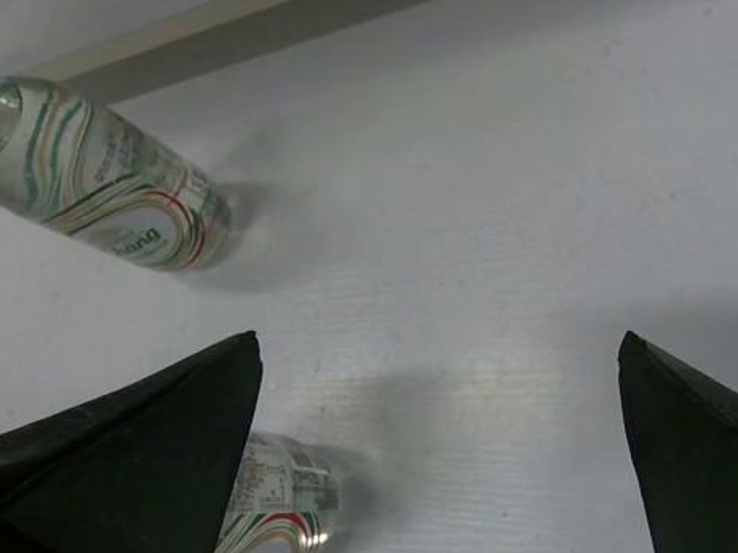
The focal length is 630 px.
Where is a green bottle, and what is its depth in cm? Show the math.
Position in the image: (50, 155)
Edges: (41, 224), (100, 107)
Size in pixels = √((100 - 41)² + (224 - 107)²) = 131 px
Real size ≈ 5.7 cm
Depth = focal length · real size / size in pixels = 630 · 5.7 / 131 = 27.4 cm
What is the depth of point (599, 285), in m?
0.284
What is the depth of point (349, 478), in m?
0.296
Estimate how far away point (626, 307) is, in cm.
27.6
